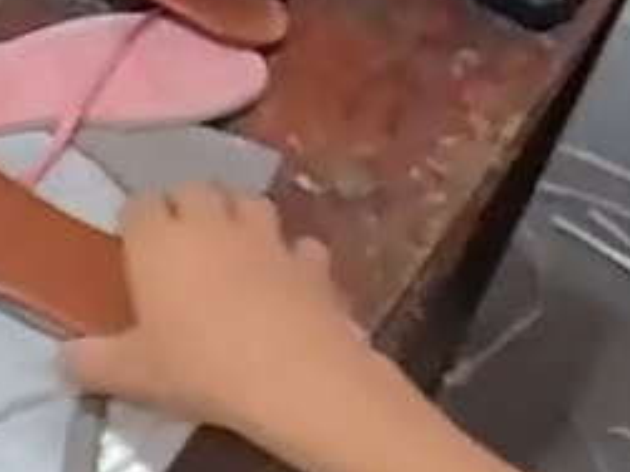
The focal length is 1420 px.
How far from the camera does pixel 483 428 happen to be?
5.434ft

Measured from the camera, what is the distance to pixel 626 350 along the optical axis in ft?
5.945

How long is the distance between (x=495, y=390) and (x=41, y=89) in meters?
1.058

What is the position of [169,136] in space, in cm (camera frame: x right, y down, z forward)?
(-7.1, -4.8, 69.2)

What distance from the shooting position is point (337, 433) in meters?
0.509

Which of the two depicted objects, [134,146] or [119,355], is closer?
[119,355]

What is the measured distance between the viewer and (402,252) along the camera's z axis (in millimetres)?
695

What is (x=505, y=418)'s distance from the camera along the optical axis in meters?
1.666

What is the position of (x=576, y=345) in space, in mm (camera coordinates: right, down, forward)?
(311, 131, 1820)

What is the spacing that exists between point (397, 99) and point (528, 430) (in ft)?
3.217

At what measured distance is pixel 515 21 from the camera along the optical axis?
81.8 cm

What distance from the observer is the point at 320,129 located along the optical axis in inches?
28.83

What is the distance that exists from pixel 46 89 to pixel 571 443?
1.179 meters

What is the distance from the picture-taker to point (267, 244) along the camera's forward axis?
583 mm

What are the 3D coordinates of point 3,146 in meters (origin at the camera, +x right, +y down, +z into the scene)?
(-0.147, -0.042, 0.662)

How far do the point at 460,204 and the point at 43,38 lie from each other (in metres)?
0.226

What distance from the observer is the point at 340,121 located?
737 mm

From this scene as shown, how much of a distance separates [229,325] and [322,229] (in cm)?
15.7
